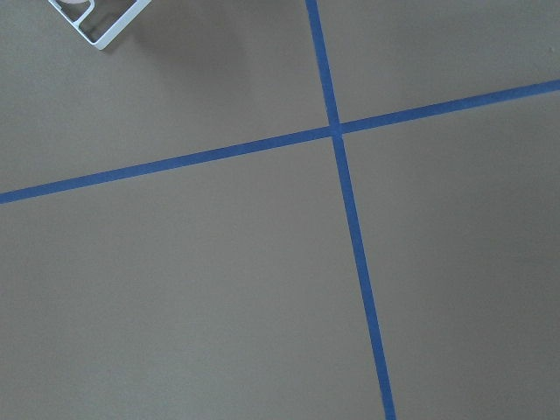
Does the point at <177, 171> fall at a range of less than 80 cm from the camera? yes
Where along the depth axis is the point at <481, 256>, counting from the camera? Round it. Close to 38 cm.
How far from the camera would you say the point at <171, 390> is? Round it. Around 40 cm.
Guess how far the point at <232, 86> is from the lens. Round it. It's 38 cm away.
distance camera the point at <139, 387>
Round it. It's 40 cm away.
